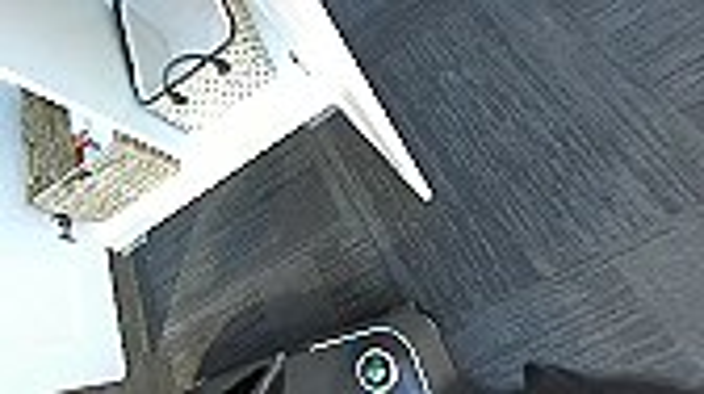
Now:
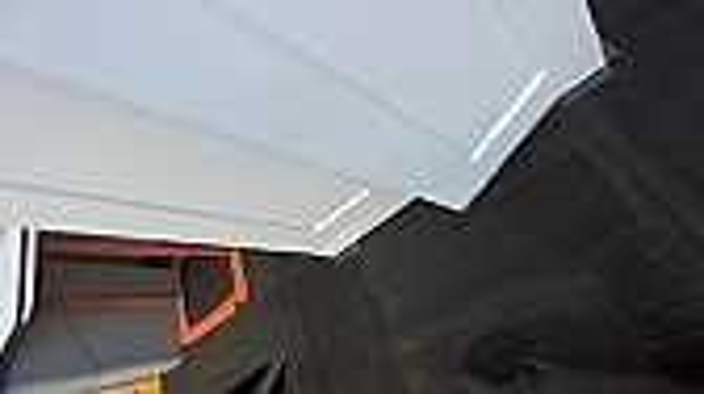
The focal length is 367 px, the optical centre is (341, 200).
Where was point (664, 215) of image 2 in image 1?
[356, 215]
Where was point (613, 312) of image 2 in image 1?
[320, 287]
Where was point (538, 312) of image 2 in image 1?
[274, 291]
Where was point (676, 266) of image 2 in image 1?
[358, 251]
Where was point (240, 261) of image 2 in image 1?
hidden
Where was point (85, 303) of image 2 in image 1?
out of view
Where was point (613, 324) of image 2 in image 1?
[319, 297]
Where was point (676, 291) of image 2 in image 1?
[356, 269]
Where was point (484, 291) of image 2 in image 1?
[239, 276]
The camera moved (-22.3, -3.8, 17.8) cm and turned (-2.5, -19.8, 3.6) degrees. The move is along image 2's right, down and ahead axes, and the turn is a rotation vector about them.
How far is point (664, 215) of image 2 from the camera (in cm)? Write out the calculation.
Match in image 1: (356, 215)
Lens distortion: small
Without the rotation = (356, 215) rotated by (2.5, 19.8, -3.6) degrees = (491, 194)
Parallax in x = 491 - 664 = -173 px
Pixels from centre = 491 - 341 = 150 px
Depth = (focal length * move right - pixels from centre * move ahead) / parallax = (367 * (-22.3) - 150 * 17.8) / (-173) = (-8184.1 - 2670) / (-173) = -10854.1 / (-173) = 62.7 cm
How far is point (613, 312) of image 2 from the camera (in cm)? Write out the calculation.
Match in image 1: (320, 287)
Lens distortion: small
Without the rotation = (320, 287) rotated by (2.5, 19.8, -3.6) degrees = (455, 271)
Parallax in x = 455 - 613 = -158 px
Pixels from centre = 455 - 341 = 114 px
Depth = (focal length * move right - pixels from centre * move ahead) / parallax = (367 * (-22.3) - 114 * 17.8) / (-158) = (-8184.1 - 2029.2) / (-158) = -10213.3 / (-158) = 64.6 cm
